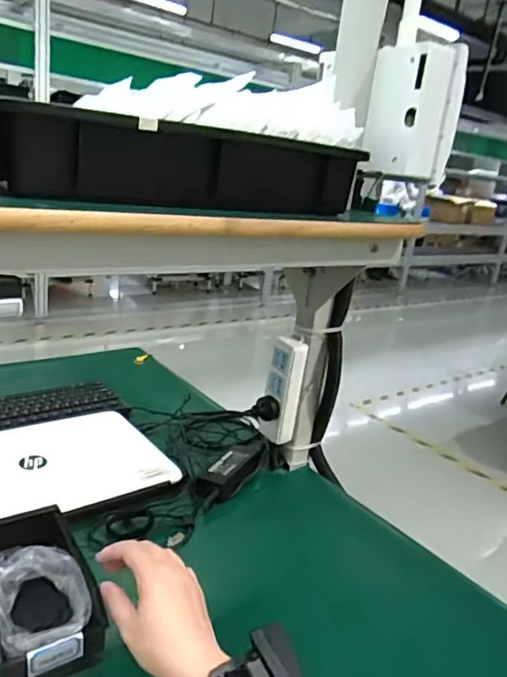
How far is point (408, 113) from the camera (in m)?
0.705
